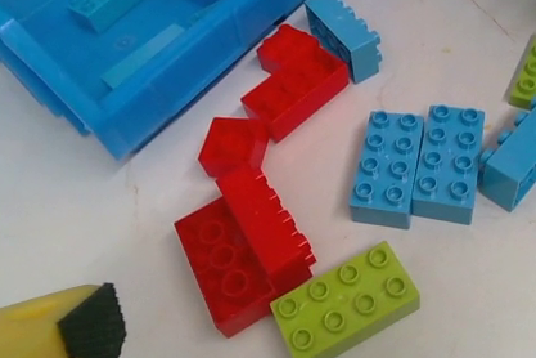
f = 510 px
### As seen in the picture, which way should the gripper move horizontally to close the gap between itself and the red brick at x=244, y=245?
left

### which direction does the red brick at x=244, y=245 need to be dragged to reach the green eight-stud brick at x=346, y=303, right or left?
right

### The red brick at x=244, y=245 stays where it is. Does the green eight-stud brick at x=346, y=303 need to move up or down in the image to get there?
up

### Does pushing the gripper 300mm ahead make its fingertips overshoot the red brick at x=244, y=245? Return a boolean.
true

